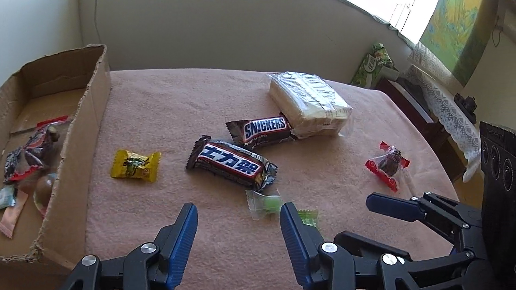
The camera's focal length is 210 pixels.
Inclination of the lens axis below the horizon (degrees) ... 45°
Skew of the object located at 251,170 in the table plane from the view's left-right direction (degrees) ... 13°
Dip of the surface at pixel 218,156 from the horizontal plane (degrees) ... 10°
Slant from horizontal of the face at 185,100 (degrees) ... 0°
